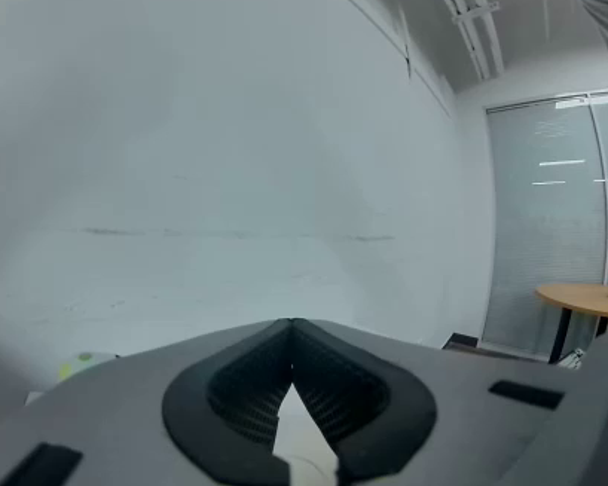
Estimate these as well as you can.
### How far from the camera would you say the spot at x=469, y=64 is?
1.58 metres.

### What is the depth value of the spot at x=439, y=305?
1.67 metres.

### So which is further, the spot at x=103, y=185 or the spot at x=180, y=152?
The spot at x=180, y=152.

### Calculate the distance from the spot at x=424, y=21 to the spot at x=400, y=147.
1.85 metres.

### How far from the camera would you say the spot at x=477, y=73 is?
1.55 metres.

